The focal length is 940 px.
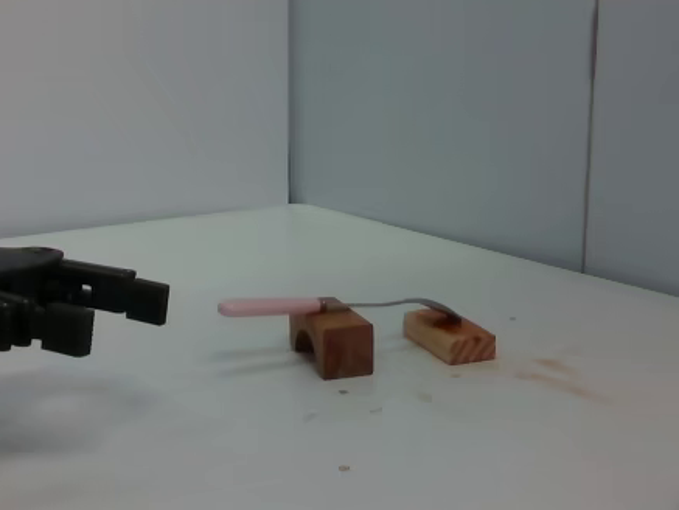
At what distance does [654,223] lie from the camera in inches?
27.20

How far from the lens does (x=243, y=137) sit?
3.324 feet

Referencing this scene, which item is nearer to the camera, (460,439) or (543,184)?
(460,439)

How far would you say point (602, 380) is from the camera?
0.526 meters

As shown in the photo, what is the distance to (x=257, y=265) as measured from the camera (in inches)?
30.71

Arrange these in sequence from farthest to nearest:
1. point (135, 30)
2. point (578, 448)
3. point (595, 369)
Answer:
point (135, 30) > point (595, 369) > point (578, 448)

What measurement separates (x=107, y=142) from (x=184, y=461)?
1.883ft

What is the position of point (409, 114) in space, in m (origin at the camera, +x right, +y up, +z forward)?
(0.066, 0.132, 0.885)

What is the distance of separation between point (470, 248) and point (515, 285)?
126mm

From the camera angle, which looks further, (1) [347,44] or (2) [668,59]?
(1) [347,44]

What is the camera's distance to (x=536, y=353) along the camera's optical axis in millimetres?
566

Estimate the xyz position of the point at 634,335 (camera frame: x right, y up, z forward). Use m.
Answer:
(0.184, -0.050, 0.604)

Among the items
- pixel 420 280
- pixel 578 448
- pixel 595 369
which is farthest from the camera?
pixel 420 280

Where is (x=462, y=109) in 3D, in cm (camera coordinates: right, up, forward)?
(10.7, 12.7, 82.7)

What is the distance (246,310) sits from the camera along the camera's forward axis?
517mm

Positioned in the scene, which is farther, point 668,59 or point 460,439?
point 668,59

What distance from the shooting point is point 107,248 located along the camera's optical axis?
0.844 metres

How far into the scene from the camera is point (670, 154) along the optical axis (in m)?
0.672

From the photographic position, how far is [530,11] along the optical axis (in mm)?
750

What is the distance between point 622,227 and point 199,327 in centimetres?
32.5

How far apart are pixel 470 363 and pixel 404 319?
0.191ft

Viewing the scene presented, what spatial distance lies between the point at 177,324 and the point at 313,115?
0.442m

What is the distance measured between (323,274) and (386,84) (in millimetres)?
243
